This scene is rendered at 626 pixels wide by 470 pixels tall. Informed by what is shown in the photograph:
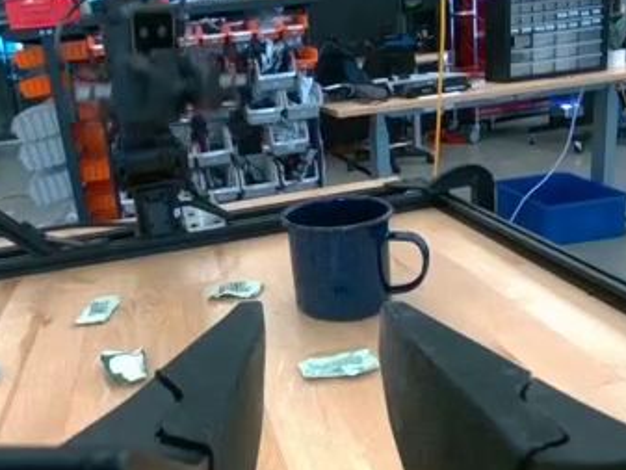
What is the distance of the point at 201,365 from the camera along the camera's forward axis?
0.077 metres

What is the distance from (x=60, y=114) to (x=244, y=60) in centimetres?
81.7

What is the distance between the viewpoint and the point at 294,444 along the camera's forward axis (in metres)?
0.378

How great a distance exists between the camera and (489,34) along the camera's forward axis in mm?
2598

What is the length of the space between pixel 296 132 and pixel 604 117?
5.088ft

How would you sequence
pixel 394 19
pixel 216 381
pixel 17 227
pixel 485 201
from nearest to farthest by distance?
pixel 216 381, pixel 17 227, pixel 485 201, pixel 394 19

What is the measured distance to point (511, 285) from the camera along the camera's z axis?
1.874ft

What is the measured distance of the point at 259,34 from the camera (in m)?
2.124

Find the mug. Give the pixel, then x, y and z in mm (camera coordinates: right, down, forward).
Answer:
(342, 257), at (23, 18, 508)

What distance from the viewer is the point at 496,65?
2591 mm

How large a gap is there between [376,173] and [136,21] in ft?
7.389

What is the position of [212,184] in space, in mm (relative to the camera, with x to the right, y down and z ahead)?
(-397, -197, 2330)

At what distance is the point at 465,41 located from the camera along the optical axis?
11.242 feet

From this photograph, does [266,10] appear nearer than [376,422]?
No

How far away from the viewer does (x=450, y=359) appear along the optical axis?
82 mm

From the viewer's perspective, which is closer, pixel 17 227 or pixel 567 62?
pixel 17 227

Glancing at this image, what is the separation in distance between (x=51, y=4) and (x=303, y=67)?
3.766 feet

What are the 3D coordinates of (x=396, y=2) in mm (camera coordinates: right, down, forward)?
(592, -1674, 4354)
